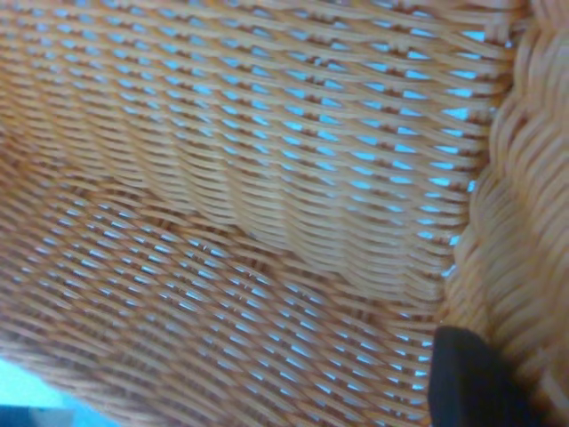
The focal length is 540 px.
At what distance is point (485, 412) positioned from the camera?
85 mm

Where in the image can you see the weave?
(250,197)

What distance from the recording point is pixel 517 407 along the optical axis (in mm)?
86

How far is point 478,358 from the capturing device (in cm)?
10.4
